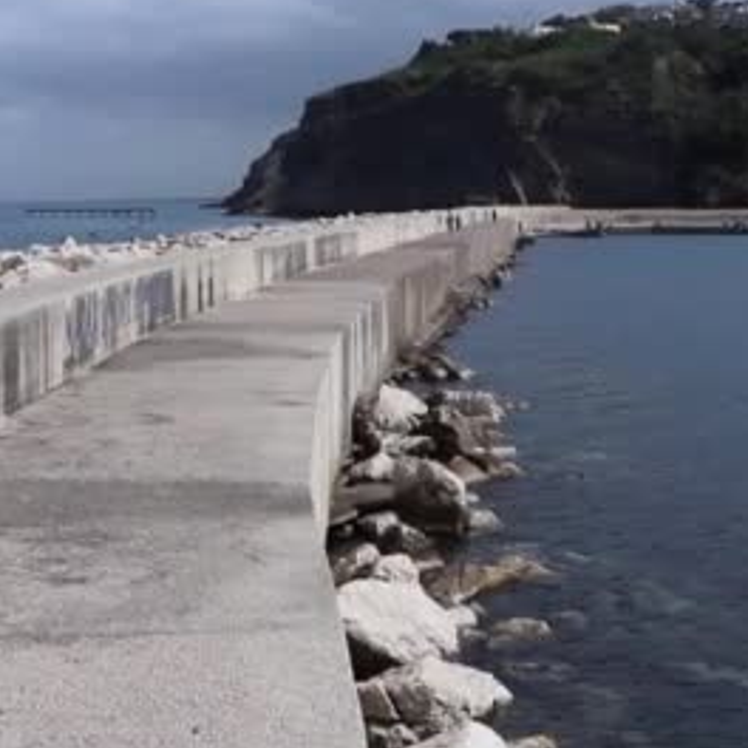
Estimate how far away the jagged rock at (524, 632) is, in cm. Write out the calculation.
Edges: (488, 638), (551, 625)
True span ≈ 39.3 cm
Span in the image = √((551 - 488)² + (638 - 625)²) = 64 px
Focal length ≈ 1750 px
Distance = focal length · true span / span in the image = 1750 · 39.3 / 64 = 1074.6 cm
